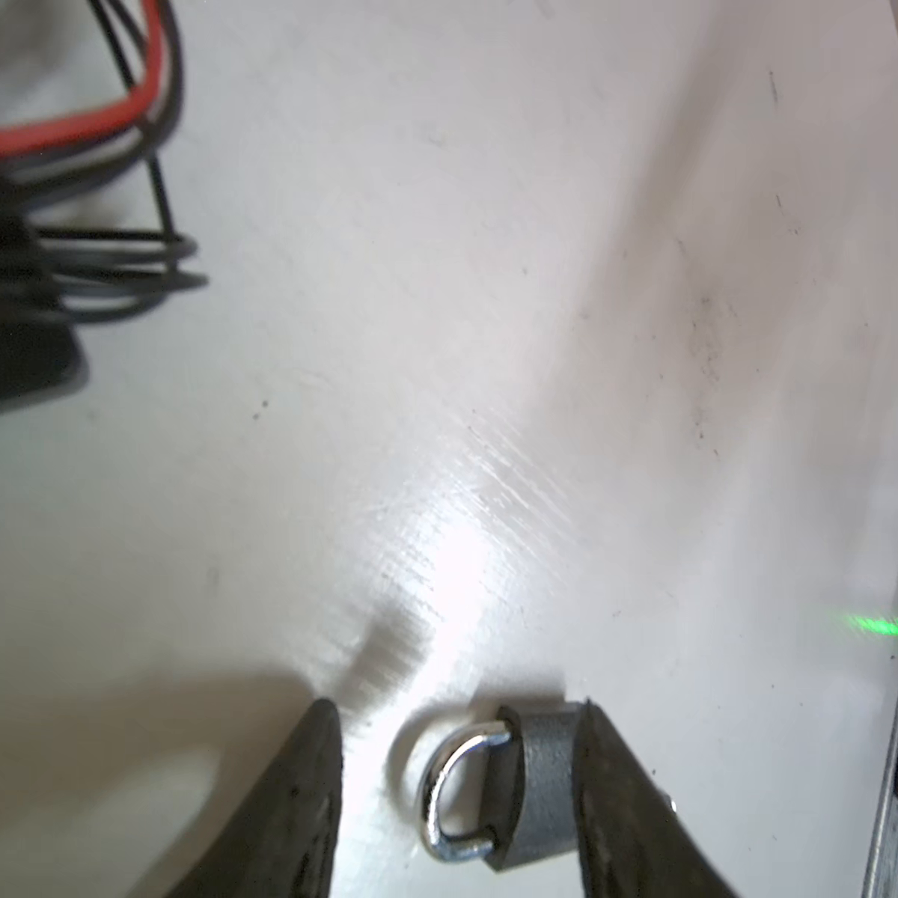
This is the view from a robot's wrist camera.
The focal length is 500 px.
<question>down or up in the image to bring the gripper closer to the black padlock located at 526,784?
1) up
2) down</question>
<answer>2)</answer>
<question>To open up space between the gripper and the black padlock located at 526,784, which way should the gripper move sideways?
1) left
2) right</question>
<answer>1)</answer>
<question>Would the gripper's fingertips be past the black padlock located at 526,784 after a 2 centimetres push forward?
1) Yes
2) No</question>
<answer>1)</answer>
